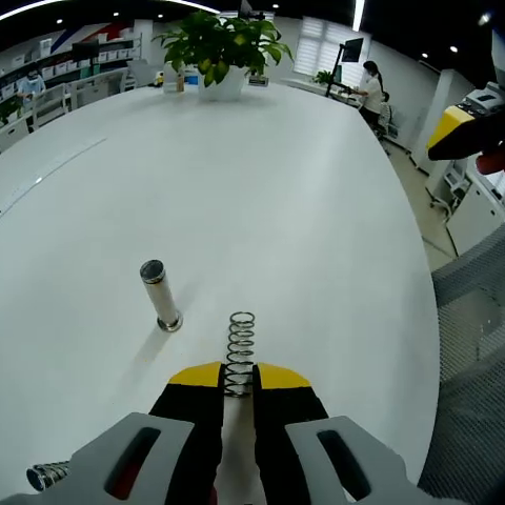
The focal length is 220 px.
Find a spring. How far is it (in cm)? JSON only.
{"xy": [240, 345], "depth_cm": 13.3}
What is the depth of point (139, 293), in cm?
14.7
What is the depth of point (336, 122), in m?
0.596
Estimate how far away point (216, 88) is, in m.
0.521
